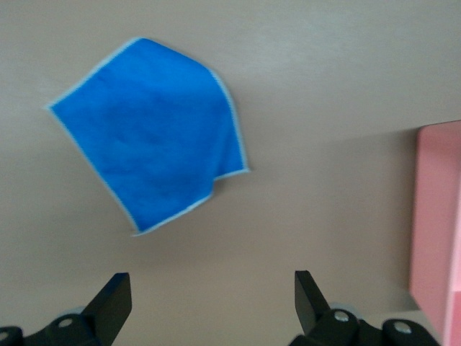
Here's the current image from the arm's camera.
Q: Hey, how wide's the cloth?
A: 0.232 m
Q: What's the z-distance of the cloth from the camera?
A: 0.410 m
